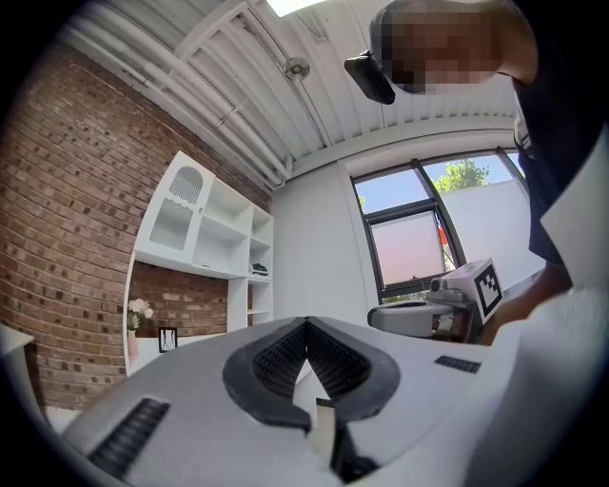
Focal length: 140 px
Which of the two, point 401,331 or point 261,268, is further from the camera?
point 261,268
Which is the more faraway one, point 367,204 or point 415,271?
point 367,204
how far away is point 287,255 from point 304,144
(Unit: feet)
5.1
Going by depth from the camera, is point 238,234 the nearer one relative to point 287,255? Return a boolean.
True
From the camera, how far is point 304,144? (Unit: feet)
5.9
